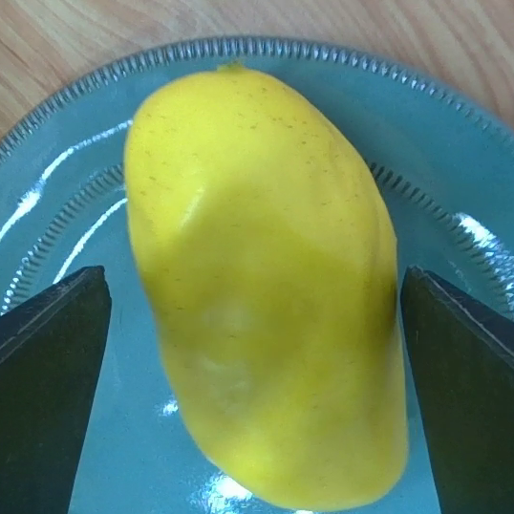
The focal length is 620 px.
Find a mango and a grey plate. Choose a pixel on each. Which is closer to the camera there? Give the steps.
Mango: pixel (260, 229), depth ~ 13.7 cm
Grey plate: pixel (489, 224), depth ~ 16.6 cm
Depths: 13.7 < 16.6
Answer: mango
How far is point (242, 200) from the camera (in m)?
0.136
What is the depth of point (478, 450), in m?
0.098
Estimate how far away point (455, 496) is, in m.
0.110
